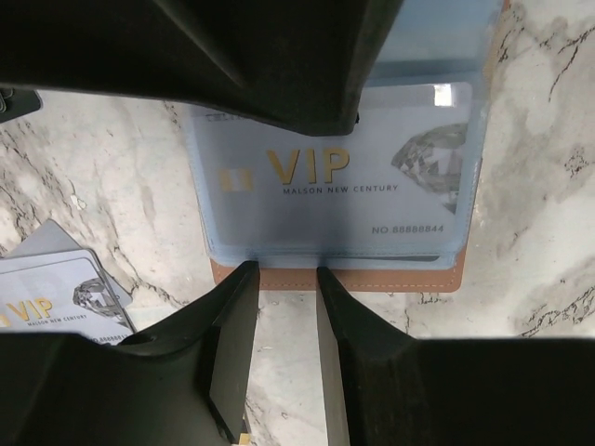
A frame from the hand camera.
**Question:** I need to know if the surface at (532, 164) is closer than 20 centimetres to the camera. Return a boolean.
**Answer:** True

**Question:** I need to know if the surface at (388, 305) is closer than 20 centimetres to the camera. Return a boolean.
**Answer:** True

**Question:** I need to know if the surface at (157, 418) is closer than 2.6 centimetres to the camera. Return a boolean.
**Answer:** False

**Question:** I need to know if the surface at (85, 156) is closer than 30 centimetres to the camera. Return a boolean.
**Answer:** True

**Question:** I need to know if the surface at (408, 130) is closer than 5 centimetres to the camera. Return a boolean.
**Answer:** False

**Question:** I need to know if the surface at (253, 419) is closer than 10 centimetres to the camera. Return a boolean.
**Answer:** False

